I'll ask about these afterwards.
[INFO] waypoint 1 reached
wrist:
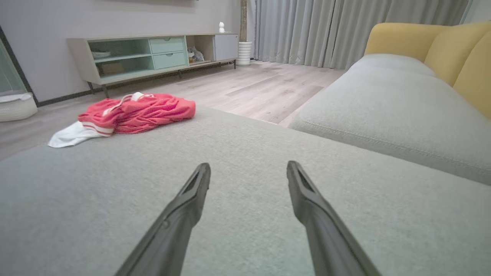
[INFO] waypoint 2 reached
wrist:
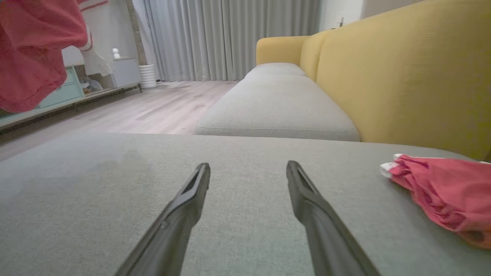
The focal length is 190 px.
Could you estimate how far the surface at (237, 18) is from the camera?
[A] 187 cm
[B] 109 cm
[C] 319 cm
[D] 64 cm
[C]
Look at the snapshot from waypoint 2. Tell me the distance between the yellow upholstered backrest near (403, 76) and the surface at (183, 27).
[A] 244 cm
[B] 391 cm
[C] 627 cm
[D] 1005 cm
[B]
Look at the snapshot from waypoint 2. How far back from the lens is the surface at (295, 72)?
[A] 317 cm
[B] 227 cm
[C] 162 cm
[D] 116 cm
[C]
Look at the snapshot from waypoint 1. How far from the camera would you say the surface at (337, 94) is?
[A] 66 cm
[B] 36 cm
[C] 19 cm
[A]
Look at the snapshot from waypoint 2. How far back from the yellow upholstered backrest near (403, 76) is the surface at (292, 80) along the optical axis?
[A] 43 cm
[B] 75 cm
[B]
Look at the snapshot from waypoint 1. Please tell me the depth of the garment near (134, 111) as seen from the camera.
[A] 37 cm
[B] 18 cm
[A]
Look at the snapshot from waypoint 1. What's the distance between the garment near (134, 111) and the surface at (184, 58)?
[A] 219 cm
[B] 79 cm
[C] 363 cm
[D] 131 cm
[A]
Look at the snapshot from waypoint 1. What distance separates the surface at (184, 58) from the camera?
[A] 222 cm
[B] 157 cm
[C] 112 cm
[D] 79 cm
[A]
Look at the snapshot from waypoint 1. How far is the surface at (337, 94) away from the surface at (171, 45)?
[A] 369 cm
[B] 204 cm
[B]
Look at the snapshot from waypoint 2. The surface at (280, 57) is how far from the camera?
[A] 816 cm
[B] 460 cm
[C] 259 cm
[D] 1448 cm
[C]
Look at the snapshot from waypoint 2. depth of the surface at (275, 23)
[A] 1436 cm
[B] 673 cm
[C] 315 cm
[C]
